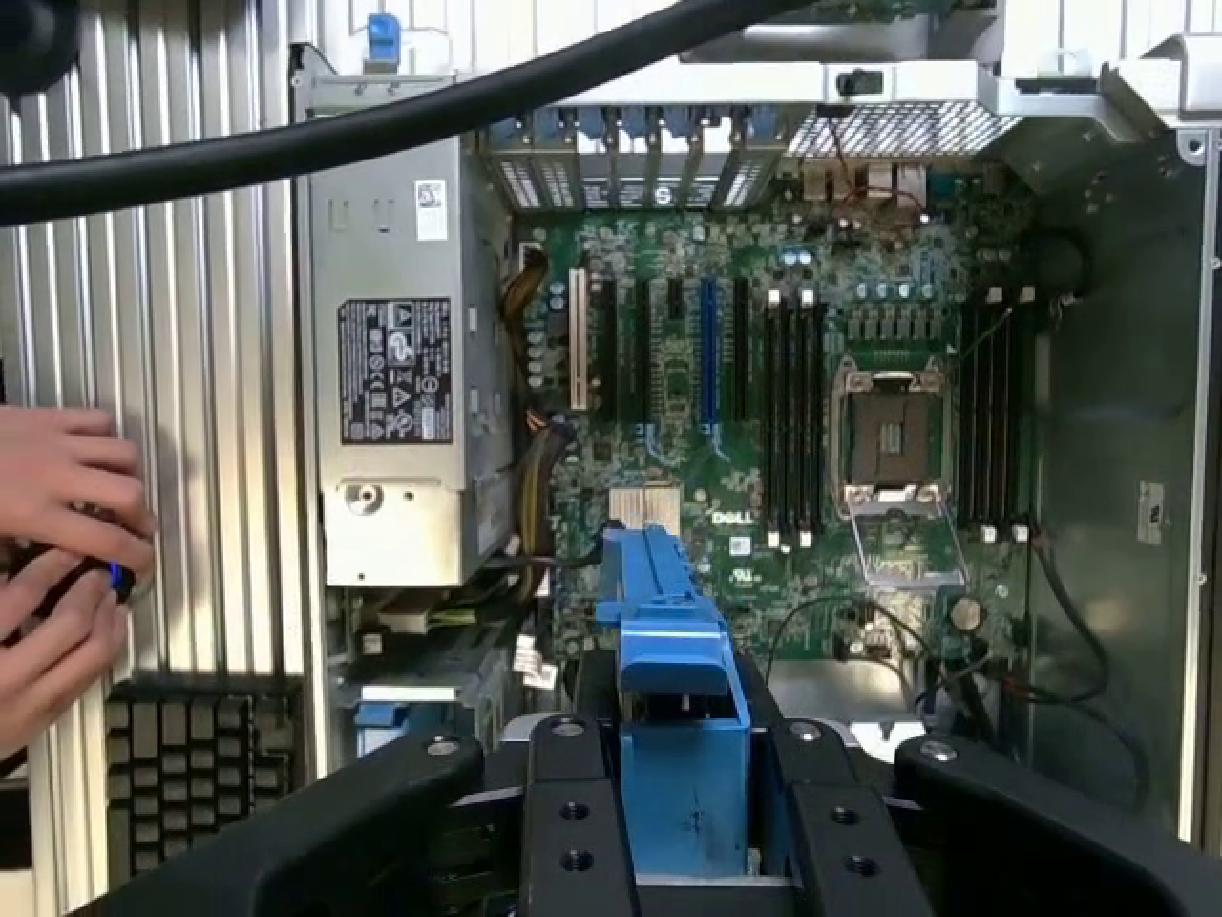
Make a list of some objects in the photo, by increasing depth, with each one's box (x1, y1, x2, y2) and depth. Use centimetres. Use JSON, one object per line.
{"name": "gray power supply", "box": [302, 76, 512, 586], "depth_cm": 33.3}
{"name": "green motherboard", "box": [517, 170, 1033, 659], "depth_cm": 47.6}
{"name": "black keyboard", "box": [105, 682, 304, 885], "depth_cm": 48.8}

